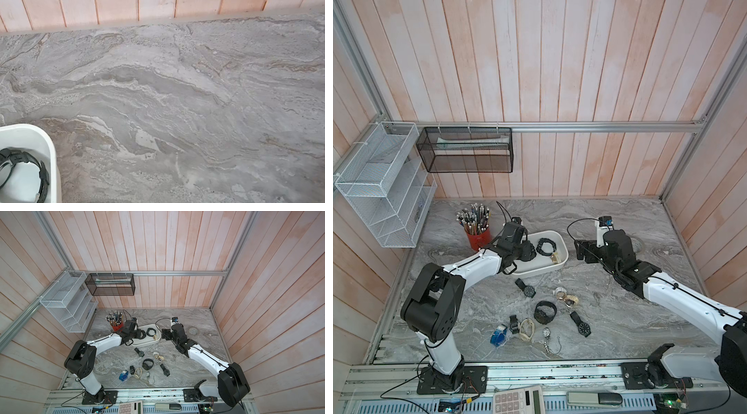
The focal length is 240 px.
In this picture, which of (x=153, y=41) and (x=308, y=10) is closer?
(x=153, y=41)

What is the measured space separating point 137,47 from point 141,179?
0.22 metres

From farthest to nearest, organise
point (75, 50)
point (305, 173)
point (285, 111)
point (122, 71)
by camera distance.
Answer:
point (75, 50), point (122, 71), point (285, 111), point (305, 173)

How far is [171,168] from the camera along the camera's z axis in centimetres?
30.8

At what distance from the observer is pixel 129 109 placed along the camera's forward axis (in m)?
0.36

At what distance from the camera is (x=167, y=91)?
1.243 ft

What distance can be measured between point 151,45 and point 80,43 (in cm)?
12.7

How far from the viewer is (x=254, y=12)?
1.556 feet

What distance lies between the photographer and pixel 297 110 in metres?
0.37

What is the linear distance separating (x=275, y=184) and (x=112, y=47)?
29.4 cm

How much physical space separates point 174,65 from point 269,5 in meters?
0.17

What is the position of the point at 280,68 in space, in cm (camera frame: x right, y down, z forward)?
(14.6, -3.8, 40.9)

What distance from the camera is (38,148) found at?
0.26 meters

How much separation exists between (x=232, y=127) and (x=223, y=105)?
0.03 m

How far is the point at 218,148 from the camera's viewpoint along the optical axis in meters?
0.33

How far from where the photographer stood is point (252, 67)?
1.339 ft

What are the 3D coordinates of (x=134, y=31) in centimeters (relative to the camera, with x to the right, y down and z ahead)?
(-5.5, -11.6, 46.2)

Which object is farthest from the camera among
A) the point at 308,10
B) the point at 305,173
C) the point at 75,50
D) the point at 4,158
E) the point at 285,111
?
the point at 308,10

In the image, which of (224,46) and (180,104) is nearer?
(180,104)

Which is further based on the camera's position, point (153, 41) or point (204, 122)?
point (153, 41)

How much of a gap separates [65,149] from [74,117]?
5.1 cm

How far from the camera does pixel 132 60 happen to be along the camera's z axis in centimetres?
41.7

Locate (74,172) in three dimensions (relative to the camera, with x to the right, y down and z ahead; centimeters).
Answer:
(-11.0, 8.4, 29.2)
